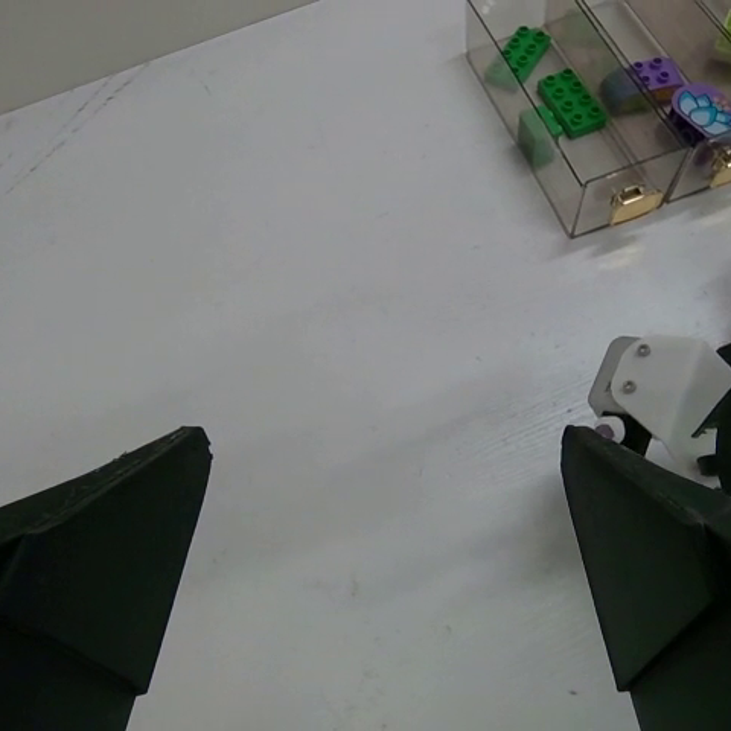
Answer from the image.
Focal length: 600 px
Relative to the brass latch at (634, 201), which way, left or right in the camera view, is the gripper's sideways misalignment? Answer: Left
One statement says the green lego at (579, 114) is right of the image centre; another says it is left. Which should be accepted, the second or the first? Answer: The first
